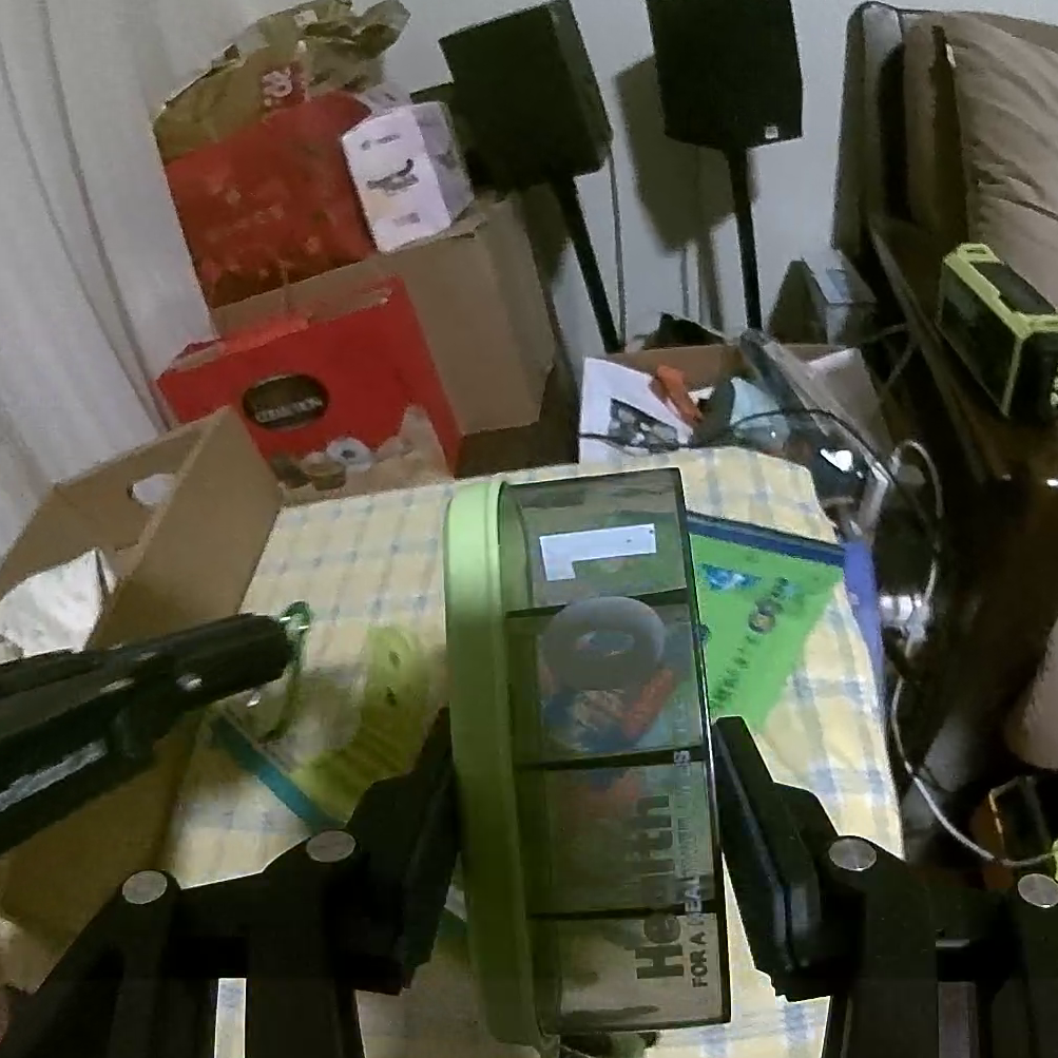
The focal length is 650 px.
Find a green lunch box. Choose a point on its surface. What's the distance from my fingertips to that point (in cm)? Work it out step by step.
Where the fingertips would meet: at (596, 734), depth ≈ 12.9 cm
Green lunch box: at (592, 859), depth ≈ 9.1 cm
Forward = object depth - fingertip depth = 9.1 - 12.9 = -3.8 cm
Right of the fingertips ≈ -0.1 cm
Down from the fingertips ≈ 0.9 cm
Total distance = √(forward² + right² + down²) = √((-3.8)² + (-0.1)² + 0.9²) = 3.9 cm
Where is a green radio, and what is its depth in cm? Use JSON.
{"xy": [1019, 349], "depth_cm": 36.7}
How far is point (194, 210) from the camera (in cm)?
58.8
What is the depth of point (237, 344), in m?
0.631
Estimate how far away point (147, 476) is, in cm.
43.5
